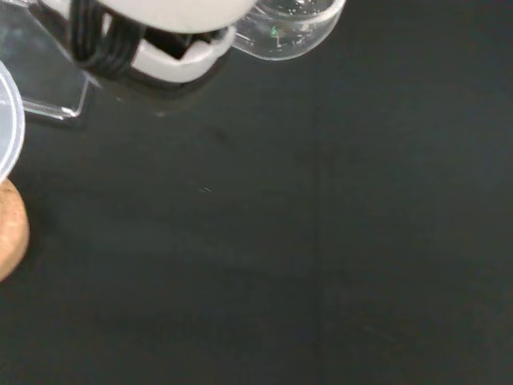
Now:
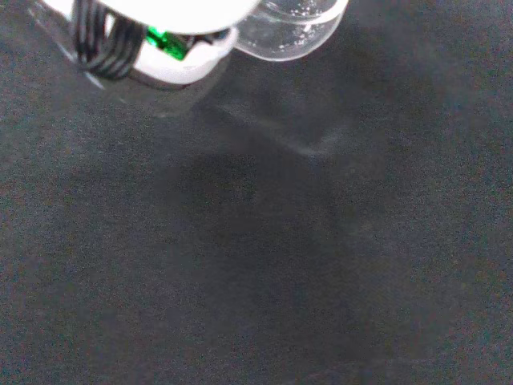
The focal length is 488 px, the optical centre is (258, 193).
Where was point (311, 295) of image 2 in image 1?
[312, 239]
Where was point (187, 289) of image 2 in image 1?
[274, 226]
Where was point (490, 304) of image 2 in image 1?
[369, 257]
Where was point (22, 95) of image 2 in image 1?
[226, 146]
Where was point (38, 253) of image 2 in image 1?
[229, 202]
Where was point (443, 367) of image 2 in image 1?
[349, 271]
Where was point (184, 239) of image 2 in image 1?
[275, 210]
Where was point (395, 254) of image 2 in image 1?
[342, 233]
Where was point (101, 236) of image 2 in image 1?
[249, 202]
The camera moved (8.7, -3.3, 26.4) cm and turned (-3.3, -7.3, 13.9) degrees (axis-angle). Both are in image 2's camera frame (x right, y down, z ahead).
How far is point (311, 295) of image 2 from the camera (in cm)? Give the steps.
Same point in image 1: (312, 239)
Lens distortion: small
Without the rotation = (312, 239) rotated by (3.3, 7.3, -13.9) degrees = (382, 190)
Disparity in y = 190 - 295 = -105 px
Pixels from centre = 190 - 193 = -3 px
Depth = (focal length · move down - pixels from centre · move ahead) / disparity = (488 · (-3.3) - (-3) · 26.4) / (-105) = (-1610.4 - (-79.2)) / (-105) = -1531.2 / (-105) = 14.6 cm
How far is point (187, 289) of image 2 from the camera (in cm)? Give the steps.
Same point in image 1: (274, 226)
Lens distortion: small
Without the rotation = (274, 226) rotated by (3.3, 7.3, -13.9) degrees = (340, 186)
Disparity in x = 340 - 187 = 153 px
Pixels from centre = 340 - 258 = 82 px
Depth = (focal length · move right - pixels from centre · move ahead) / disparity = (488 · 8.7 - 82 · 26.4) / 153 = (4245.6 - 2164.8) / 153 = 2080.8 / 153 = 13.6 cm
